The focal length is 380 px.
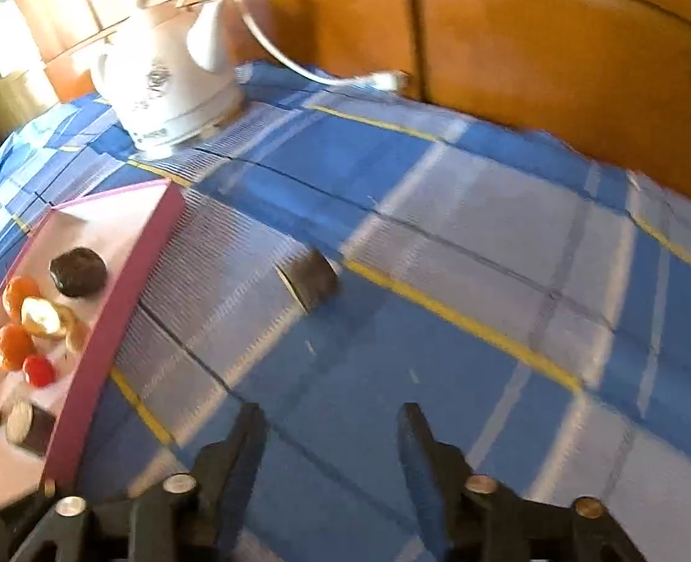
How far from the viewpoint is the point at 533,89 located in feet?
0.974

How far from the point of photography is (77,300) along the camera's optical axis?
10.07 inches

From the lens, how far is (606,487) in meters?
0.135

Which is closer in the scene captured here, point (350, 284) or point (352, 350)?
point (352, 350)

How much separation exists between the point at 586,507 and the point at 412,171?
0.887 ft

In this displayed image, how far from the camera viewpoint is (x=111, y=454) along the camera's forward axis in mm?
176

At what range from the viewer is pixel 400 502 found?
0.502 feet

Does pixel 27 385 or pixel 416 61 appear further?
pixel 416 61

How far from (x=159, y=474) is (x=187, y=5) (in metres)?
0.620

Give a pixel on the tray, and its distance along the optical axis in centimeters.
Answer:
(123,300), 22.9 centimeters

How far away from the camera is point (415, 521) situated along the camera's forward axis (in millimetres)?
146

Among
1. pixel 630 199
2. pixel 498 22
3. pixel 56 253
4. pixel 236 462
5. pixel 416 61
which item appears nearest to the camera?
pixel 236 462

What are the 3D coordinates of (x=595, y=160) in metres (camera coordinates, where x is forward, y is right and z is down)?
(0.301, 0.249, -0.125)

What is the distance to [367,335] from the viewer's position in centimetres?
21.1

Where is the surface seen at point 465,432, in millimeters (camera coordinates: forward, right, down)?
(170, 61, 74)

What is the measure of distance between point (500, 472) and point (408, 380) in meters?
0.069

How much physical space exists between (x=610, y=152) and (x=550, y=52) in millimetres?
111

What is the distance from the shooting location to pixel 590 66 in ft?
0.790
